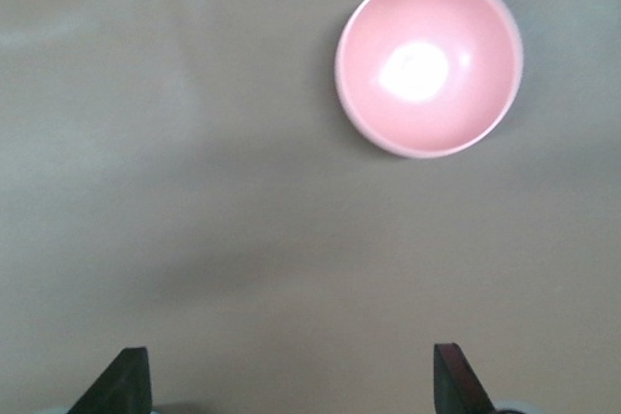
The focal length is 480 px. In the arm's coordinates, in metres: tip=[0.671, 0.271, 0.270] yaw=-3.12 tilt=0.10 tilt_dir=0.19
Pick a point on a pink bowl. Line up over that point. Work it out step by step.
Pink bowl: at (429, 51)
Where the gripper would land: (339, 201)
Gap right in the picture ≈ 0.076 m
Gap up in the picture ≈ 0.127 m
Picture right, in the arm's axes = (cos(yaw), sin(yaw)) = (cos(-3.12), sin(-3.12)) = (-1.000, -0.022)
Picture up, in the arm's axes = (-sin(yaw), cos(yaw)) = (0.022, -1.000)
Move = gap right × picture right + gap up × picture up = 0.076 × (-1.000, -0.022) + 0.127 × (0.022, -1.000) = (-0.073, -0.129) m
New position = tip + move = (0.671, 0.271) + (-0.073, -0.129) = (0.598, 0.142) m
Length of the move = √((-0.073)² + (-0.129)²) = 0.148 m
Lined up before moving (within 0.02 m)? 0.148 ≥ 0.02, so no
